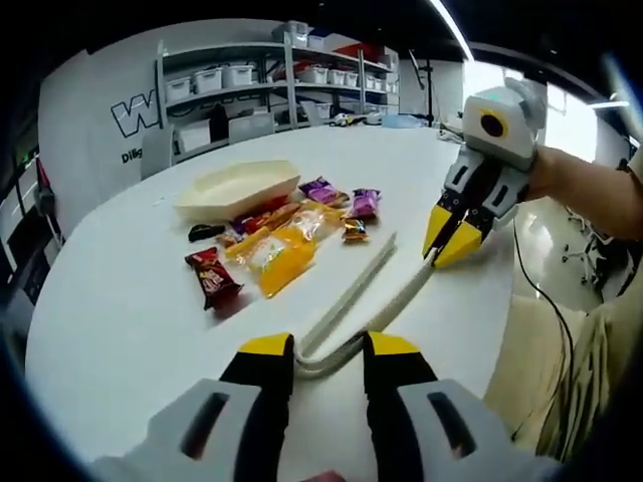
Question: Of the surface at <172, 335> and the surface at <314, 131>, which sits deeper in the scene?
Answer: The surface at <314, 131> is farther.

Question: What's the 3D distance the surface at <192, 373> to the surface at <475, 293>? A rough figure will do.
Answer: 220 millimetres

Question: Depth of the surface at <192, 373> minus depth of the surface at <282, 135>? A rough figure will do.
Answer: About -932 millimetres.

